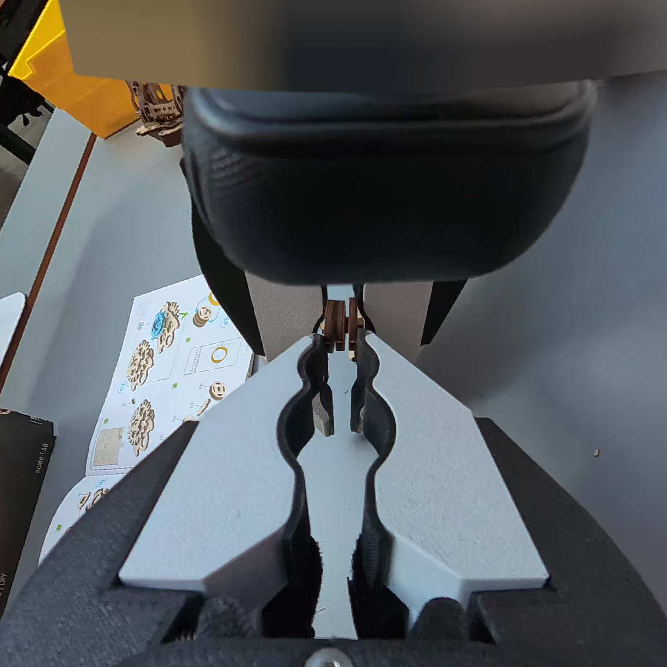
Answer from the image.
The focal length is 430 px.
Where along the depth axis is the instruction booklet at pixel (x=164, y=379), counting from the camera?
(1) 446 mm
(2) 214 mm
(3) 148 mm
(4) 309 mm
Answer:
4
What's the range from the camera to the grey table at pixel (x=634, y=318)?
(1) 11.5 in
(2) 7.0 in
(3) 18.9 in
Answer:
2
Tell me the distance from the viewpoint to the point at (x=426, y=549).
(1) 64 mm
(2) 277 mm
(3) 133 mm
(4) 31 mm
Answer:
1
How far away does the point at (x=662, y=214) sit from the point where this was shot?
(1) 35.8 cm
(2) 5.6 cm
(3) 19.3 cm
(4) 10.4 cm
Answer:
3
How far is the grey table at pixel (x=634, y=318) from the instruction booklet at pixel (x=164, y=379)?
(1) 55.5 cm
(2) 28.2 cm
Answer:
2
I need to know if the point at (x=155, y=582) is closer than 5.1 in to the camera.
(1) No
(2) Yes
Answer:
2
